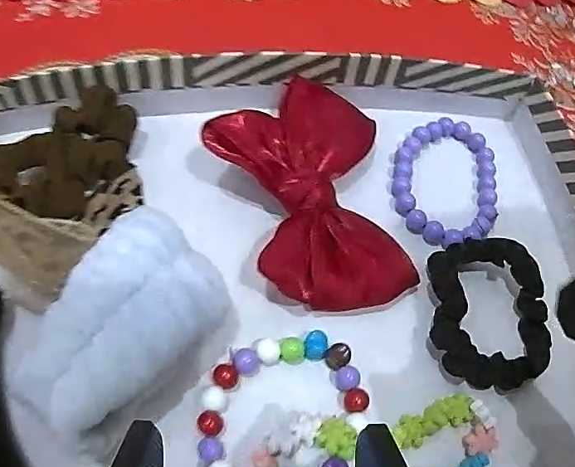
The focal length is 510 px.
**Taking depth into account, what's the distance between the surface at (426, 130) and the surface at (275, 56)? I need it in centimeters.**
~8.3 cm

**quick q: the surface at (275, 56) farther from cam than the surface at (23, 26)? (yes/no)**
no

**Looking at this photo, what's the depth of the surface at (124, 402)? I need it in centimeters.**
~15.1 cm

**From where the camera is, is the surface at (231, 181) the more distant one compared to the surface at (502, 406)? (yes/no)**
yes

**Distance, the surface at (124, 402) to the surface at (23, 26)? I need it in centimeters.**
~26.2 cm

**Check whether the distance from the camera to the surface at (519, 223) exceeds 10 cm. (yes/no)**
yes

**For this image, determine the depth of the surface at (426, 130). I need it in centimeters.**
~24.8 cm

